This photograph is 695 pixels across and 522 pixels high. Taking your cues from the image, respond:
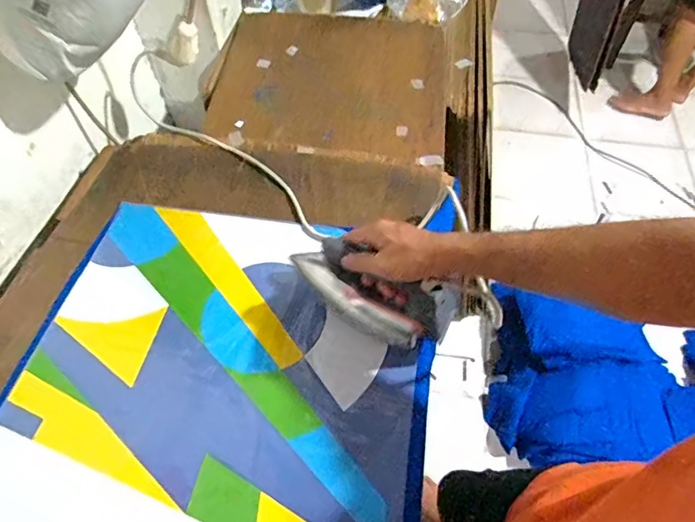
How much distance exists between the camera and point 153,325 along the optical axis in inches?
27.50

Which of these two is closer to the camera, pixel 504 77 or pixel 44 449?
pixel 44 449

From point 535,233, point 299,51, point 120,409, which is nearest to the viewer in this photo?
point 535,233

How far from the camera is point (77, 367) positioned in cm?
66.0

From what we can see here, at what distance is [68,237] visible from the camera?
802 millimetres

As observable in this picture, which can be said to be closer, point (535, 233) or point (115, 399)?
point (535, 233)

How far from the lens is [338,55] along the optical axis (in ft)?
3.313

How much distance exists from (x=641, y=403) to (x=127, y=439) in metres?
1.187

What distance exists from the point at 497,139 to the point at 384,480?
177.0cm

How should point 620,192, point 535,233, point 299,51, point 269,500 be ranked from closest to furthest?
1. point 535,233
2. point 269,500
3. point 299,51
4. point 620,192

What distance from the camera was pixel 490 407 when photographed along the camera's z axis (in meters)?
1.424

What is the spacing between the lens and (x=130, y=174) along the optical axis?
88.0cm

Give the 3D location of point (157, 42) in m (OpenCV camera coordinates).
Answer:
(-0.416, -0.478, 1.104)

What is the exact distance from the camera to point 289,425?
610 mm

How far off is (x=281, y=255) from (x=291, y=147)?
0.252m

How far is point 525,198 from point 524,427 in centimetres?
96.3

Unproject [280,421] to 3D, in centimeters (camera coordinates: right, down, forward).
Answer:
(-8.1, 19.5, 61.3)

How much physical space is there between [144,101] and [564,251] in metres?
1.067

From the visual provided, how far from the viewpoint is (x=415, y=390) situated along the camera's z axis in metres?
0.630

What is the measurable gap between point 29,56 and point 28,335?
0.376 meters

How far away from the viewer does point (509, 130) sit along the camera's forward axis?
82.04 inches

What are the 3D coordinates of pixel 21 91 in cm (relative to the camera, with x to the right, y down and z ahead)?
(-51.5, -26.8, 80.4)

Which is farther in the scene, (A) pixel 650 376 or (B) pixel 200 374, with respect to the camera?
(A) pixel 650 376
